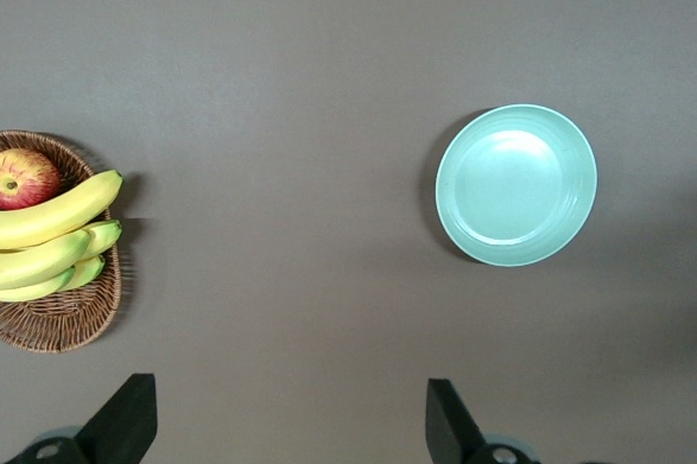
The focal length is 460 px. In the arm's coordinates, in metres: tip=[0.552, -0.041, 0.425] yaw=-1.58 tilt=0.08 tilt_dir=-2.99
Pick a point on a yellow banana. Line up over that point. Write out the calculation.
Yellow banana: at (38, 224)
Going straight down, the gripper lands at: (308, 223)
Gap right in the picture: about -0.290 m
Gap up in the picture: about 0.019 m
Picture right, in the arm's axes = (cos(yaw), sin(yaw)) = (cos(-1.58), sin(-1.58)) = (-0.009, -1.000)
Picture up, in the arm's axes = (-sin(yaw), cos(yaw)) = (1.000, -0.009)
Move = gap right * picture right + gap up * picture up = -0.290 * (-0.009, -1.000) + 0.019 * (1.000, -0.009) = (0.022, 0.290) m
Target = tip + move = (0.552, -0.041) + (0.022, 0.290) = (0.574, 0.249) m
Distance to move = sqrt(0.022^2 + 0.290^2) = 0.291 m
Lined up to begin with (within 0.02 m)? 0.291 >= 0.02, so no
